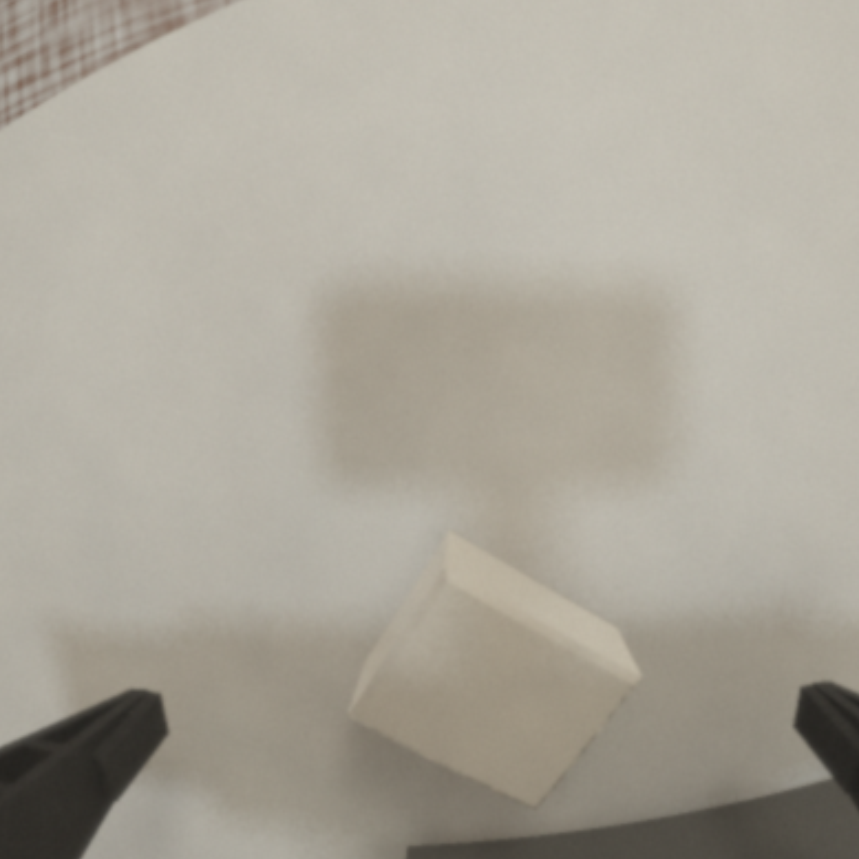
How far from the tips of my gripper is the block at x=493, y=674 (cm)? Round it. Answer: 1
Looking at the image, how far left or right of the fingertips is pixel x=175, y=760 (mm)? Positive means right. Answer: -55
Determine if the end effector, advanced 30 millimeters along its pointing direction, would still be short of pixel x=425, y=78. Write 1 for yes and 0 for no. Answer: 0
